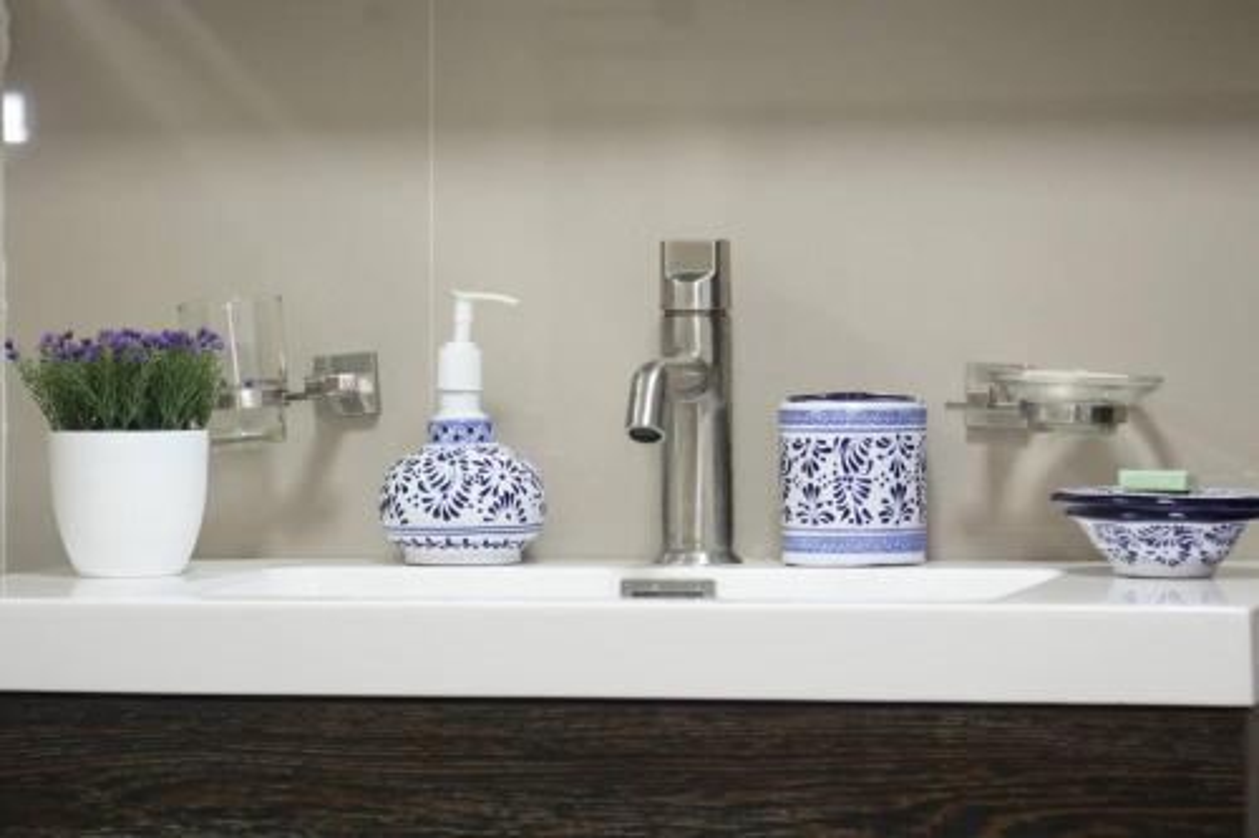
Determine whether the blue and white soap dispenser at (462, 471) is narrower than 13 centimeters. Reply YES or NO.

YES

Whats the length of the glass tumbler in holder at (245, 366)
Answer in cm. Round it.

Around 10 centimeters, longest side.

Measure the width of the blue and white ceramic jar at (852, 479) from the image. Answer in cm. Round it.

Just about 9 centimeters.

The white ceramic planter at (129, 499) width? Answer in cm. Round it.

9 centimeters

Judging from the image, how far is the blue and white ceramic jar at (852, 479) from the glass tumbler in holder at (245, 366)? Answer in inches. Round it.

Just about 17 inches.

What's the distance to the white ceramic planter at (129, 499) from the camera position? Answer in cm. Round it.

Looks like 178 centimeters.

